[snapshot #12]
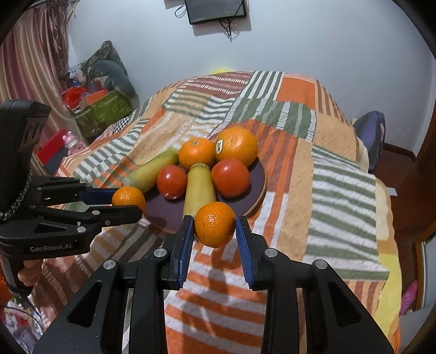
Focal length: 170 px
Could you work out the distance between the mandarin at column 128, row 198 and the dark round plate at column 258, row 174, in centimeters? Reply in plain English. The Euclidean distance from the mandarin at column 128, row 198 to the dark round plate at column 258, row 174 measures 17.2 cm.
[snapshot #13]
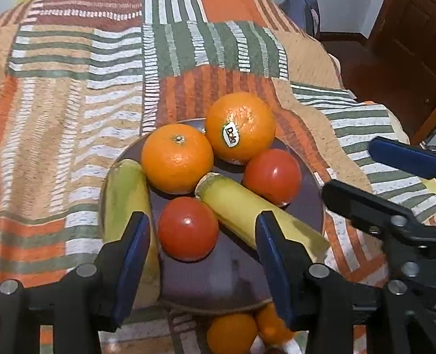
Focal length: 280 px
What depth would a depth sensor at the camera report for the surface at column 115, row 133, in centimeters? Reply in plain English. Seen from the camera, the surface at column 115, row 133 lies at a depth of 26.7 cm.
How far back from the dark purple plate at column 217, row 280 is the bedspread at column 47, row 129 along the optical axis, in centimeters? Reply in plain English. Behind the dark purple plate at column 217, row 280, at a greater camera distance, sits the bedspread at column 47, row 129, by 5.2 cm.
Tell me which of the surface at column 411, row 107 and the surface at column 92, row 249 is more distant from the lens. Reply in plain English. As for the surface at column 411, row 107 and the surface at column 92, row 249, the farther away is the surface at column 411, row 107.
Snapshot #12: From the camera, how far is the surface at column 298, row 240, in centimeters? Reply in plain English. The distance from the camera to the surface at column 298, row 240 is 15.9 cm.
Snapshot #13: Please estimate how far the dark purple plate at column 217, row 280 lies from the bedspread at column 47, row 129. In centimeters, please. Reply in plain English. Between the dark purple plate at column 217, row 280 and the bedspread at column 47, row 129, the distance is 22.9 cm.
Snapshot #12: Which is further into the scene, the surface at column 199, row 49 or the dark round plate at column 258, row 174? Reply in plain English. When the surface at column 199, row 49 and the dark round plate at column 258, row 174 are compared by camera distance, the farther is the surface at column 199, row 49.
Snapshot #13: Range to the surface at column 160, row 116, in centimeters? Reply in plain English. The surface at column 160, row 116 has a depth from the camera of 28.5 cm.
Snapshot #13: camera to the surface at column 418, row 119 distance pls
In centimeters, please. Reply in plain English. Relative to the camera, the surface at column 418, row 119 sits at a depth of 144.3 cm.
